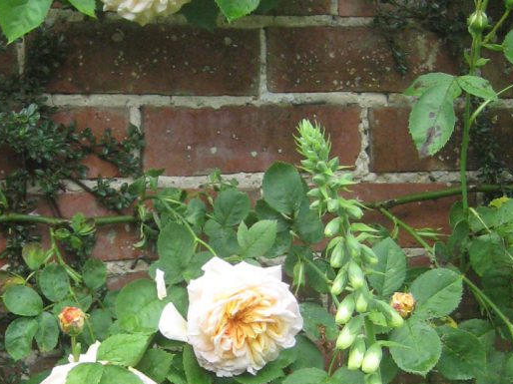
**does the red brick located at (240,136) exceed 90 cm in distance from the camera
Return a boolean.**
true

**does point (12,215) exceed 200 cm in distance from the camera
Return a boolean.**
false

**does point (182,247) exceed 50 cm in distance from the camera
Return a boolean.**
true

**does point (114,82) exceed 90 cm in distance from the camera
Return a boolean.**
true

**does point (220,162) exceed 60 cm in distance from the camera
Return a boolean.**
true

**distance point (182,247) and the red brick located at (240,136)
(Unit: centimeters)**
17.7 cm

